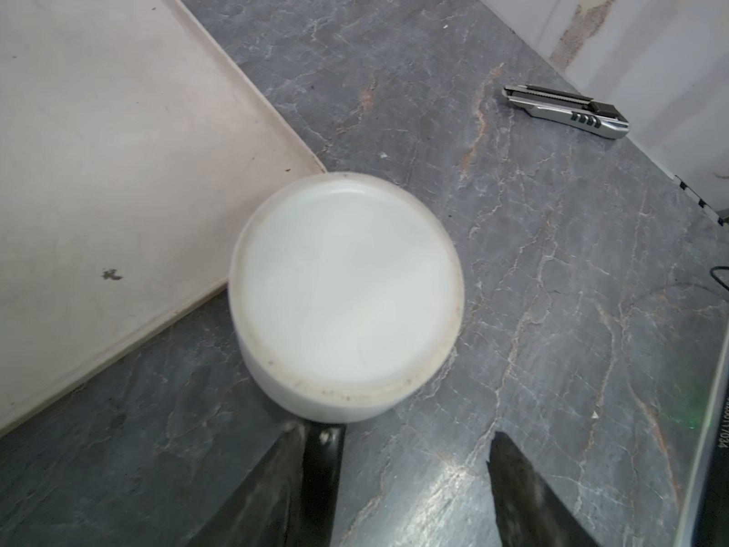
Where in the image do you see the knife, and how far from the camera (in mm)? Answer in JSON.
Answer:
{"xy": [566, 111], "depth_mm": 296}

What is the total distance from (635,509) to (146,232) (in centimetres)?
33.2

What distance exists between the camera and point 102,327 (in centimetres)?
16.4

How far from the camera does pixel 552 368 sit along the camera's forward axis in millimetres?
201

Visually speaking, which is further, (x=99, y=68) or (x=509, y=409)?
(x=99, y=68)

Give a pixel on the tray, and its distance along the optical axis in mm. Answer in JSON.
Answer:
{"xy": [68, 165], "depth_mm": 191}

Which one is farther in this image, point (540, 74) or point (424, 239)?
point (540, 74)

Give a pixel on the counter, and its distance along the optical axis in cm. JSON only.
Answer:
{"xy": [565, 284], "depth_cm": 22.9}

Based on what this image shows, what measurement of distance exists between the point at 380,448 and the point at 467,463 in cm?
5.1

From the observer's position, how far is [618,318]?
22.6cm

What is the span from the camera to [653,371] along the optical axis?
0.214 meters

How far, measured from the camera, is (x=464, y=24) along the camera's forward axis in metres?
0.339

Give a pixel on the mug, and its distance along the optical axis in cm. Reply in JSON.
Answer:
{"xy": [346, 293], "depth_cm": 9.2}

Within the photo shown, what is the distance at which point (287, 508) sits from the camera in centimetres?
8.5

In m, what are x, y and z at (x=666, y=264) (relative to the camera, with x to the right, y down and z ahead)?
(0.287, -0.008, 0.260)

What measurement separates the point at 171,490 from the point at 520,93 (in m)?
0.388

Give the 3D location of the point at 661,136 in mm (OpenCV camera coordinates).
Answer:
(398, -172, 366)

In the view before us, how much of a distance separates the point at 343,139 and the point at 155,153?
12.2cm

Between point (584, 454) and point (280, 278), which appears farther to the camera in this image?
point (584, 454)

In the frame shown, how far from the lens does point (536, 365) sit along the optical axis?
0.199 m

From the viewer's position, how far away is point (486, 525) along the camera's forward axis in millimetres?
160
